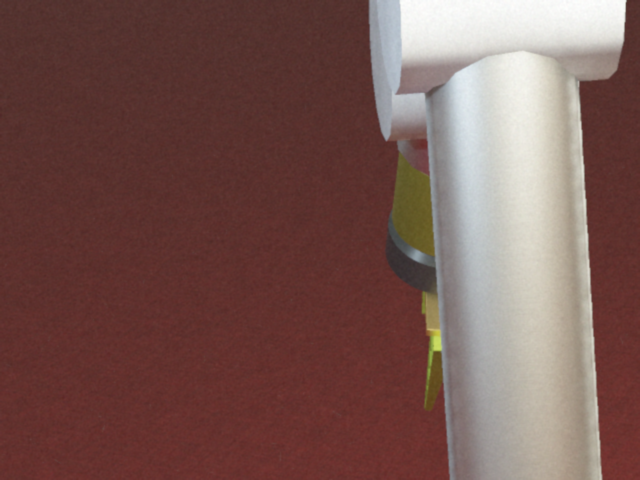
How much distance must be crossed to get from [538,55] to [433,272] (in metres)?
0.315

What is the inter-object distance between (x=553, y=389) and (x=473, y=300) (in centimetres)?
5.6

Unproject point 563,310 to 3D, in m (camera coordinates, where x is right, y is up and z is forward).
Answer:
(0.114, -0.033, 1.004)

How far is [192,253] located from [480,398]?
5.617ft

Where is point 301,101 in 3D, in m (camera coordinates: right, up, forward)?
(-0.030, 0.221, 3.419)

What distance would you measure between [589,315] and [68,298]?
5.245 feet

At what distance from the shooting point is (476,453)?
1.015m

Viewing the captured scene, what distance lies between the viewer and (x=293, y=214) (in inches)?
111.80

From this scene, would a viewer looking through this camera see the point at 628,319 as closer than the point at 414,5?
No

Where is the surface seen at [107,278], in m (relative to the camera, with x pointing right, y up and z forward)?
(-0.261, -0.047, 2.627)

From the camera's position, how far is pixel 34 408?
223.5cm

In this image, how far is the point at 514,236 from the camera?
3.262 feet

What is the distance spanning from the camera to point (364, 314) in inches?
96.68

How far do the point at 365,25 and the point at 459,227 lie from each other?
295.6cm

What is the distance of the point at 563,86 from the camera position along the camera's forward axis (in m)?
0.999

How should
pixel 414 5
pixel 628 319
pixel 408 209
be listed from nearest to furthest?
1. pixel 414 5
2. pixel 408 209
3. pixel 628 319

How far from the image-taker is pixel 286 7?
4128 millimetres

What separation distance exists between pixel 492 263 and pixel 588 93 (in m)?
2.410

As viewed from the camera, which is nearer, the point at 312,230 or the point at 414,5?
the point at 414,5

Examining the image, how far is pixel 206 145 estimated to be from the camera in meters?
3.195

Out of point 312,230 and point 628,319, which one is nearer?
point 628,319

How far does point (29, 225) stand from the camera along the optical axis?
2.855 m

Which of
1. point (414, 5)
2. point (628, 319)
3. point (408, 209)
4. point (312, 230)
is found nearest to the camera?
point (414, 5)
